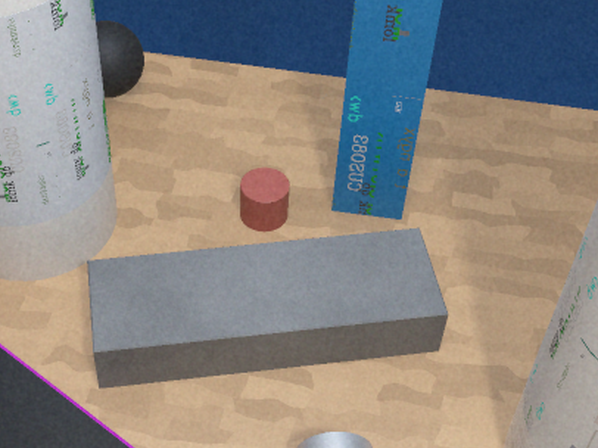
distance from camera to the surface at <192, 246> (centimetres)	53.8
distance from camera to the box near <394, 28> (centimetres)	47.2
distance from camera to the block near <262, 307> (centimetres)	47.6
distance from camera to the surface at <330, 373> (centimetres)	48.9
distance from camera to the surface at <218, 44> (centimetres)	189.5
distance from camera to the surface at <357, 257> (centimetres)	49.9
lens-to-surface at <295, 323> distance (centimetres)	47.1
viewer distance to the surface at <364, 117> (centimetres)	51.0
